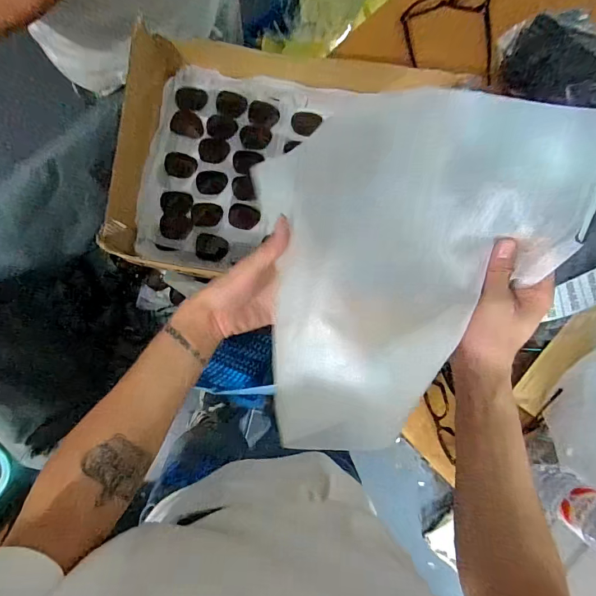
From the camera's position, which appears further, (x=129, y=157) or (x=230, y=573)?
(x=129, y=157)

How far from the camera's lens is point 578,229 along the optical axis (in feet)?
1.02

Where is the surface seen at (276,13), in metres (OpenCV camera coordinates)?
(-0.059, -0.734, 1.034)

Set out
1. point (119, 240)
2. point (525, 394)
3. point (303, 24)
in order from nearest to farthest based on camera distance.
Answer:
point (119, 240)
point (525, 394)
point (303, 24)

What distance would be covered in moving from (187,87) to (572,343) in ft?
2.24

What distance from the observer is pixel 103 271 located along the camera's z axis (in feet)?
2.99

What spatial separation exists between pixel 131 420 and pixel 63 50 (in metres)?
0.59

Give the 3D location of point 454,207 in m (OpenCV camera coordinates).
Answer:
(0.126, -0.072, 0.319)

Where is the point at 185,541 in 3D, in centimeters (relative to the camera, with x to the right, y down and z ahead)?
(-9.6, 20.7, 31.0)

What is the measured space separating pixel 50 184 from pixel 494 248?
2.521ft

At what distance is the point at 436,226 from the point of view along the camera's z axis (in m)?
0.32

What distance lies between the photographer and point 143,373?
13.64 inches

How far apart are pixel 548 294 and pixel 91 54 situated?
28.41 inches

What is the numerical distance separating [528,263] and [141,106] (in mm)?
524

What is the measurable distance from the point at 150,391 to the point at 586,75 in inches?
26.88

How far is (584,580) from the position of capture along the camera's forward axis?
0.49 m

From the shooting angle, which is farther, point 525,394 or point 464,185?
point 525,394

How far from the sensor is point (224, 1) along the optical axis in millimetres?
732

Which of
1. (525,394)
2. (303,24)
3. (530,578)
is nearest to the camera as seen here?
(530,578)

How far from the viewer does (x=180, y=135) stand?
595 millimetres

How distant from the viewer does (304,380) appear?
0.32 metres

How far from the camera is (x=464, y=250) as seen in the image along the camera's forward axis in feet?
1.09

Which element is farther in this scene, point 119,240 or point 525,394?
point 525,394
